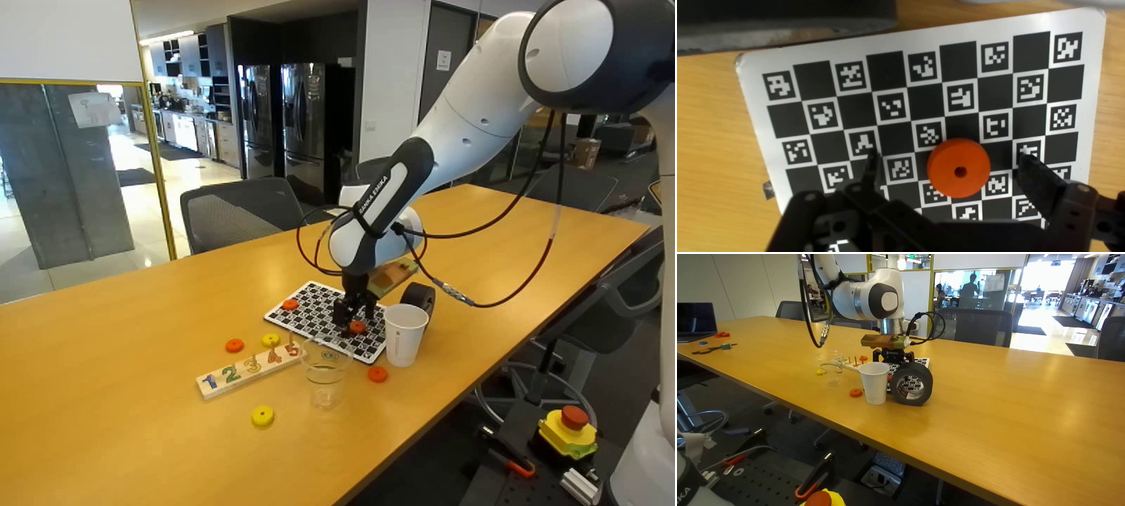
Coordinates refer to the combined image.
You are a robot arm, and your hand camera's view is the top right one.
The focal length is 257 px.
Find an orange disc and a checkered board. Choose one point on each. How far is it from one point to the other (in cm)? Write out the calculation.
Orange disc: pixel (959, 168), depth ≈ 15.8 cm
Checkered board: pixel (894, 137), depth ≈ 15.3 cm
Offset across the image ≈ 4.5 cm
Depth offset = 15.8 − 15.3 = 0.5 cm
Straight-line distance = √(offset across the image² + depth offset²) = √(4.5² + 0.5²) = 4.5 cm
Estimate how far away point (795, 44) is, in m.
0.14
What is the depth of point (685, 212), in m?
0.19
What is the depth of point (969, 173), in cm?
15.1
